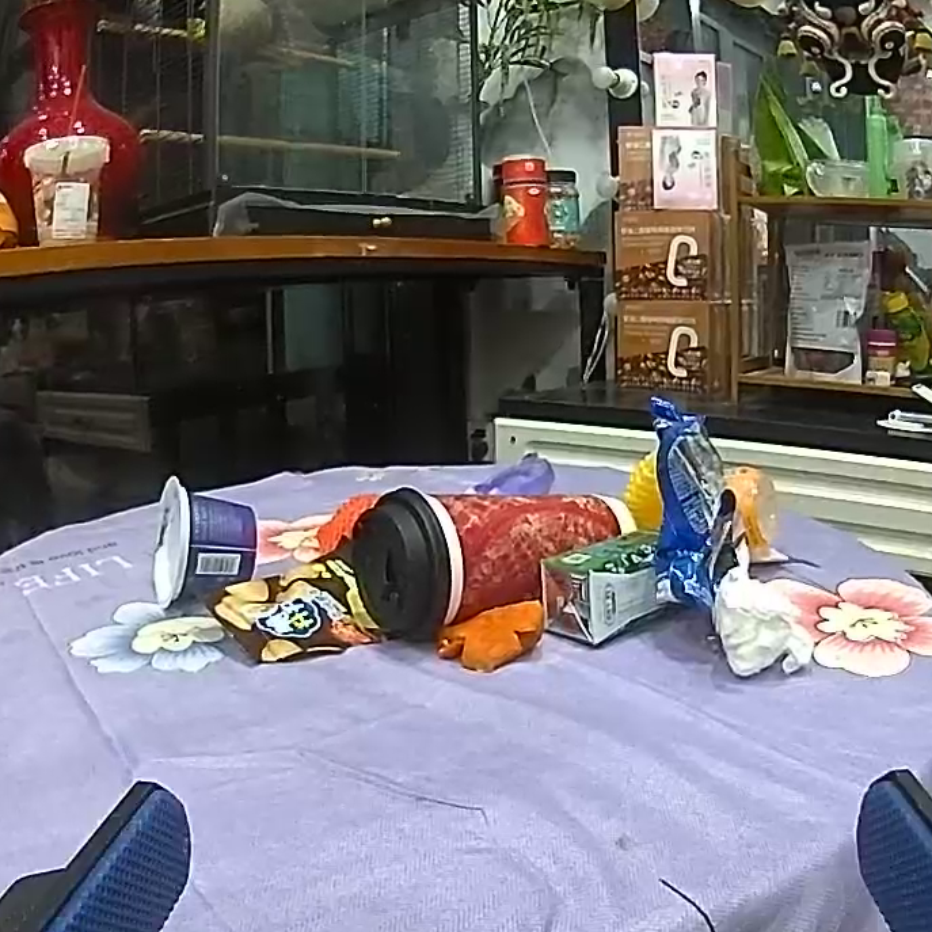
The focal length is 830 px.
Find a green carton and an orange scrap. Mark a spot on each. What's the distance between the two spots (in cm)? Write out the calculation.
Green carton: at (604, 594), depth ≈ 47.2 cm
Orange scrap: at (498, 642), depth ≈ 45.9 cm
Difference across the image ≈ 6.5 cm
Depth difference = 47.2 - 45.9 = 1.3 cm
Distance = sqrt(difference across the image^2 + depth difference^2) = sqrt(6.5^2 + 1.3^2) = 6.6 cm
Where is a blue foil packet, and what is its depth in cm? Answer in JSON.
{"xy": [692, 506], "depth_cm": 46.3}
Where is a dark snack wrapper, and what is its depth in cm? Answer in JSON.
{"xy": [288, 617], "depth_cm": 48.7}
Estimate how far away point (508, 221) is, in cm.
136.9
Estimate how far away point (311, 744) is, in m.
0.38
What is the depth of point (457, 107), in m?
1.51
